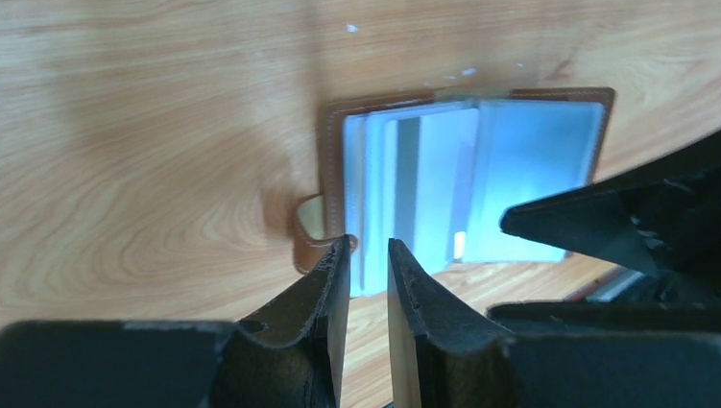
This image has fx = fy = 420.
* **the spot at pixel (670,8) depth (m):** 0.276
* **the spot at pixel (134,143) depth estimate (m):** 0.142
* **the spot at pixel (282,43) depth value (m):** 0.154
